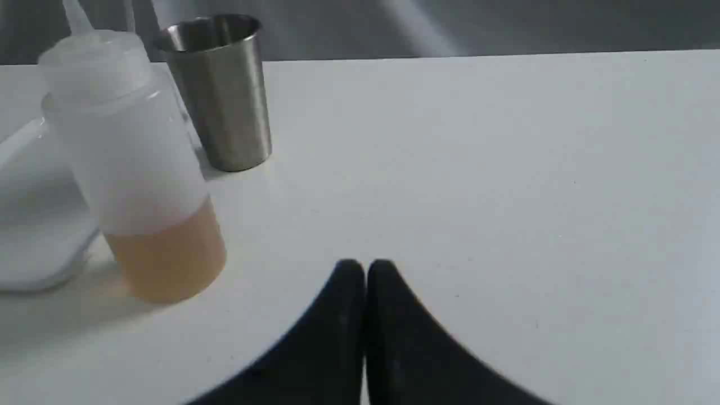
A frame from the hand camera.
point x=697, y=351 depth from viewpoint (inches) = 12
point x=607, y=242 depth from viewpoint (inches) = 15
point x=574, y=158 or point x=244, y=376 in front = point x=244, y=376
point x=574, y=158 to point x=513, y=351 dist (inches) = 9
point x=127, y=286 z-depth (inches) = 14
